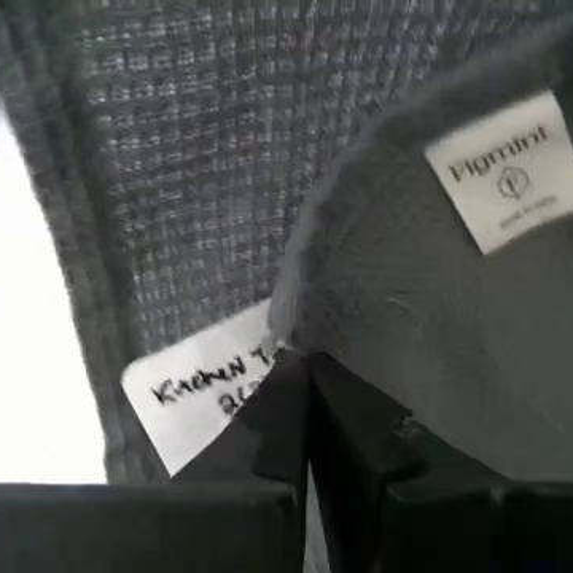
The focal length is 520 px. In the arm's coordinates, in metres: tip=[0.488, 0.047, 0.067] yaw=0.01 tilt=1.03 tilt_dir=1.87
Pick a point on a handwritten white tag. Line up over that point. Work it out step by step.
Handwritten white tag: pixel (204, 390)
Where the gripper would land: (388, 466)
Offset right in the picture ≈ -0.023 m
Offset up in the picture ≈ 0.000 m
Picture right, in the arm's axes = (cos(yaw), sin(yaw)) = (cos(0.01), sin(0.01)) = (1.000, 0.010)
Picture up, in the arm's axes = (-sin(yaw), cos(yaw)) = (-0.010, 1.000)
Move = offset right × picture right + offset up × picture up = -0.023 × (1.000, 0.010) + 0.000 × (-0.010, 1.000) = (-0.023, 0.000) m
New position = tip + move = (0.488, 0.047) + (-0.023, 0.000) = (0.465, 0.047) m
Distance to move = √((-0.023)² + 0.000²) = 0.023 m
Lined up before moving (within 0.02 m)? 0.023 ≥ 0.02, so no
